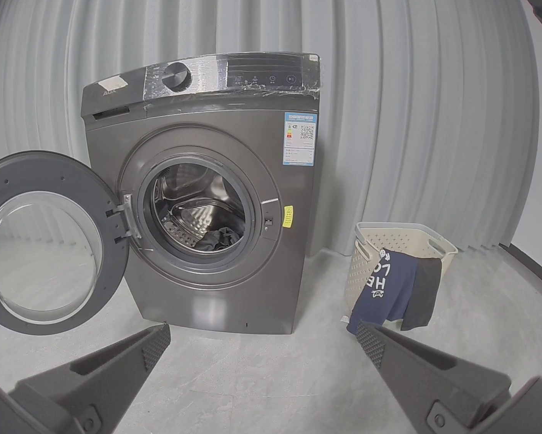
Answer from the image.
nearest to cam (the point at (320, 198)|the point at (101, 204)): point at (101, 204)
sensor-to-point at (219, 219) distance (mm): 810
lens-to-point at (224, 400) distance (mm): 434
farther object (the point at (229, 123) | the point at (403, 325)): point at (403, 325)
